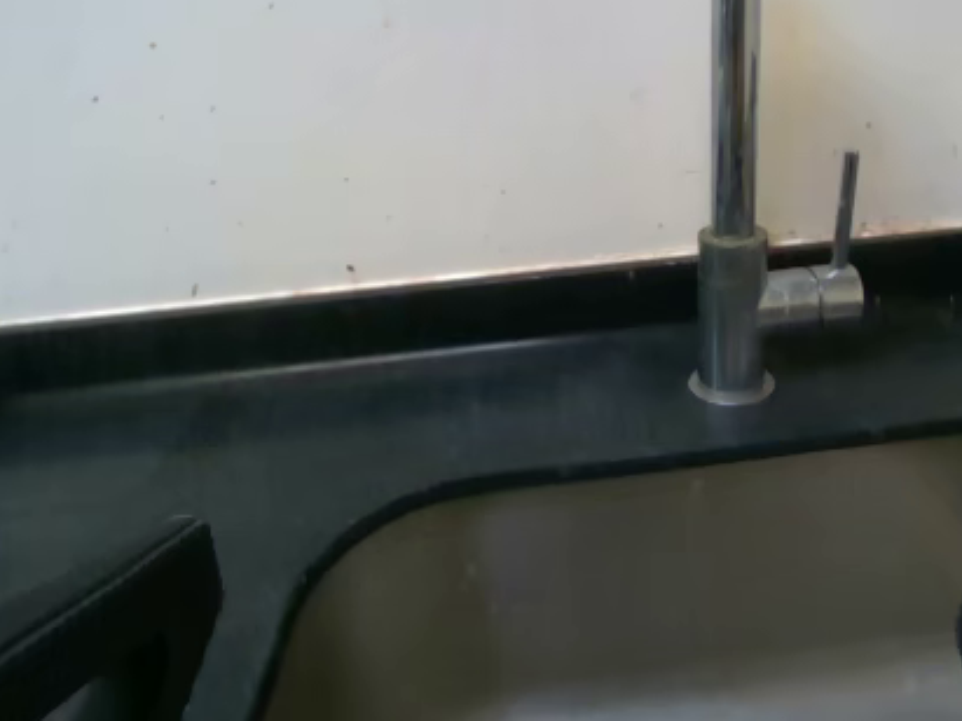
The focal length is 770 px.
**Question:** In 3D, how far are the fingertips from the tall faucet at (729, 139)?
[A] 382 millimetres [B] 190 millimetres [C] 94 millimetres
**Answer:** A

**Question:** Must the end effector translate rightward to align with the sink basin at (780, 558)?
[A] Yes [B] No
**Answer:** A

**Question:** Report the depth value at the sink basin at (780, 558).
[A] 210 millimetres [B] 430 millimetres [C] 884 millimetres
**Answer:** B

